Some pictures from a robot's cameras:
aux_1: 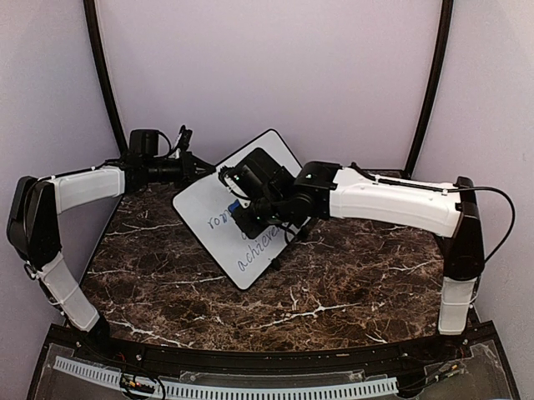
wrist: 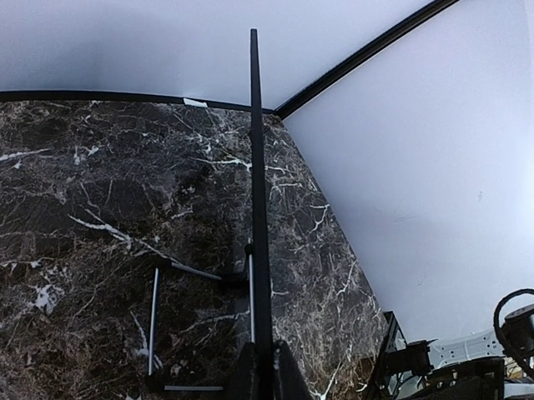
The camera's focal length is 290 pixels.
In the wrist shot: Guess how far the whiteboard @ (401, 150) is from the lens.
0.719 metres

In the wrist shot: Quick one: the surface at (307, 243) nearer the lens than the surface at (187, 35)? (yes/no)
No

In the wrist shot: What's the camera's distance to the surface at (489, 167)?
0.585 metres

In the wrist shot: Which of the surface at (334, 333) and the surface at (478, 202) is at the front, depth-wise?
The surface at (334, 333)

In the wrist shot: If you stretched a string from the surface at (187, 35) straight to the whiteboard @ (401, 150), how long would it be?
0.615 metres

